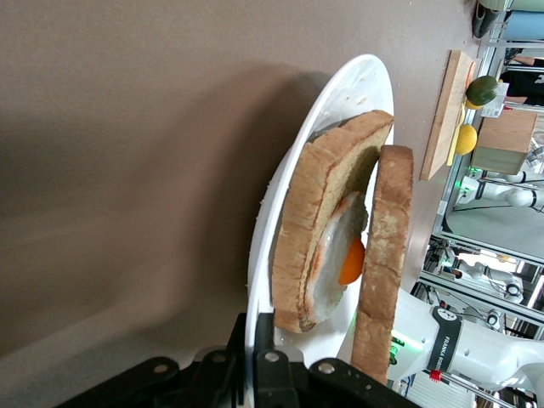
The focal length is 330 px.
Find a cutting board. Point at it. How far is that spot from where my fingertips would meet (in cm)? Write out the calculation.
Where the fingertips would meet: at (253, 332), depth: about 16.4 cm
Cutting board: at (460, 63), depth: about 58.7 cm
Forward = object depth - fingertip depth = 58.7 - 16.4 = 42.3 cm
Right of the fingertips: about 34.4 cm
Down from the fingertips: about -32.2 cm
Straight-line distance = sqrt(forward^2 + right^2 + down^2) = sqrt(42.3^2 + 34.4^2 + (-32.2)^2) = 63.3 cm
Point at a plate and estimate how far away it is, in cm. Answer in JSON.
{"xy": [358, 89], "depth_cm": 18.5}
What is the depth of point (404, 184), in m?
0.168
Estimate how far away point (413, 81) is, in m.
0.396
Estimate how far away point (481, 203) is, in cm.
232.5
